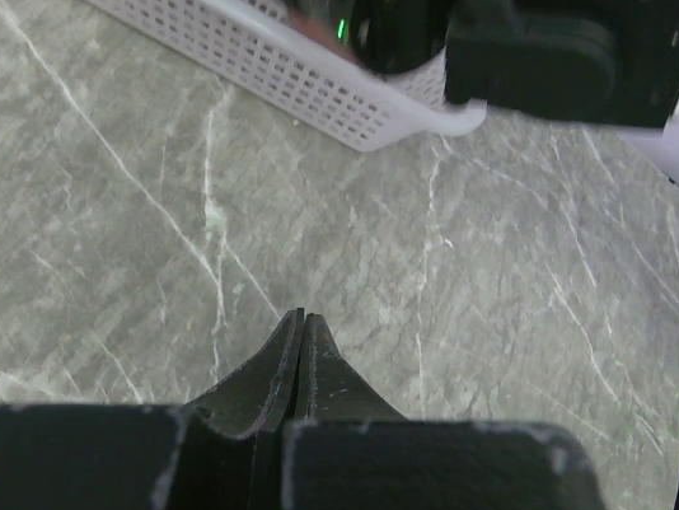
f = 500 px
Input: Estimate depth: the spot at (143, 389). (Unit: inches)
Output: About 11.1 inches.
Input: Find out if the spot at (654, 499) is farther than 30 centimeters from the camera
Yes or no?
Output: Yes.
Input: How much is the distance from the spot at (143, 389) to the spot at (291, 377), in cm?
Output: My estimate is 22.2 centimeters.
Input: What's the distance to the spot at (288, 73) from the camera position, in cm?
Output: Roughly 31.8 centimeters from the viewpoint.
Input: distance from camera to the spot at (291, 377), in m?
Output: I'd say 0.094 meters.
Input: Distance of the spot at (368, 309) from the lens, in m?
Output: Approximately 0.356 meters.
